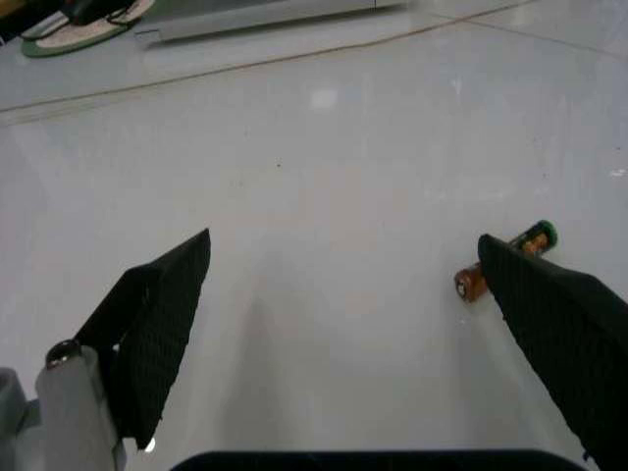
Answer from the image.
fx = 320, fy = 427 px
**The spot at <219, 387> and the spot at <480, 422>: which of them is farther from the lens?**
the spot at <219, 387>

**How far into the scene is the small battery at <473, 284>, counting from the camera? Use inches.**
roughly 4.6 in

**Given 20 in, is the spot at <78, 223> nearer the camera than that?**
yep

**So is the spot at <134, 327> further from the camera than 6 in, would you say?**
nope

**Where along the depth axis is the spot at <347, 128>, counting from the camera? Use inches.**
roughly 7.9 in

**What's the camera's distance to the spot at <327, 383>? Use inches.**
roughly 4.3 in

